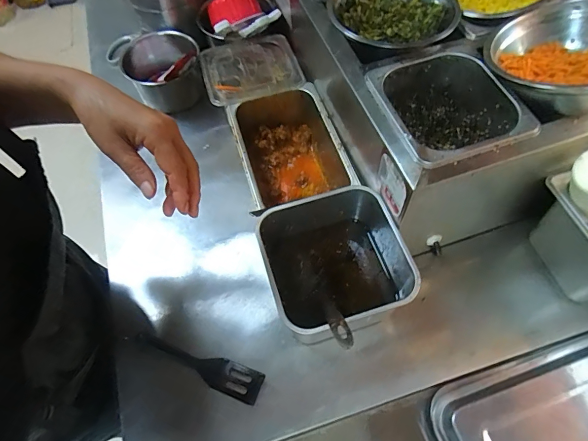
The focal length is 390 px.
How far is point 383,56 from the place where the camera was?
530mm

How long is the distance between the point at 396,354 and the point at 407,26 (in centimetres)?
48.4

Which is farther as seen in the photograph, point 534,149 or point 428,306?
point 428,306

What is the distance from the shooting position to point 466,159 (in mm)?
448

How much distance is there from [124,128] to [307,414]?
0.42 m

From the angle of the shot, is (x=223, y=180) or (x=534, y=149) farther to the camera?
(x=223, y=180)

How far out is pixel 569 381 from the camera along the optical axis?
52.8 centimetres

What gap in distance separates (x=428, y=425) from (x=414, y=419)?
2.0 cm

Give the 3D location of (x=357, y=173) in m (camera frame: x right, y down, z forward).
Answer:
(0.099, -0.073, 0.608)

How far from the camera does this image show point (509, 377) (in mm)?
536

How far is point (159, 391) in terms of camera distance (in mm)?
554

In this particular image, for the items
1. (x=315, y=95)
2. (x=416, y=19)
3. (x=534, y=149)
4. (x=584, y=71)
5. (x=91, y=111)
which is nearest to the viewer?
(x=91, y=111)

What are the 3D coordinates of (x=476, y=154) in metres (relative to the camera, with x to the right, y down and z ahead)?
(0.210, -0.076, 0.449)

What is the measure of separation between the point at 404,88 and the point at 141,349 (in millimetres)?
536

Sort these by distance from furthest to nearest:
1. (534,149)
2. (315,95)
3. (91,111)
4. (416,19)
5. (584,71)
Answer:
(315,95) > (416,19) > (584,71) > (534,149) > (91,111)

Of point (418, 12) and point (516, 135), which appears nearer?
point (516, 135)

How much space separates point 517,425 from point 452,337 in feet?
0.42

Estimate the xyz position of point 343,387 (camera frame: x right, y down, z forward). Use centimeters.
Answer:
(6.7, 22.9, 53.7)

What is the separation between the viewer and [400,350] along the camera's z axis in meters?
0.57

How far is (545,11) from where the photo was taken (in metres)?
0.52

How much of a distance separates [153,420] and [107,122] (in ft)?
1.35

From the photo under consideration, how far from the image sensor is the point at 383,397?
0.53m

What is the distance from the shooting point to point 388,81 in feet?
1.76
